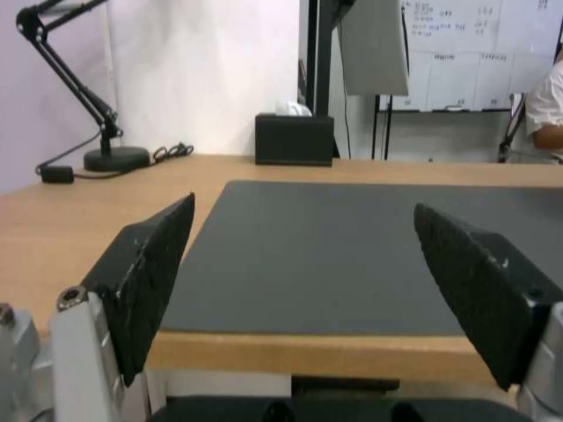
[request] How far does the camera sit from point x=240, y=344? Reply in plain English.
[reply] I'd estimate 0.235 m.
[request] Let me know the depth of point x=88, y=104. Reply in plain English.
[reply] I'd say 0.647 m.
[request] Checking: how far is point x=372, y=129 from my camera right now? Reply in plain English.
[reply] Point x=372, y=129 sits about 2.908 m away.
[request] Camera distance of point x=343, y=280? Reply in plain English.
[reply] I'd estimate 0.311 m.
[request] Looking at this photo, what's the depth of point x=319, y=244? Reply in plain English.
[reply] It's about 0.378 m away.
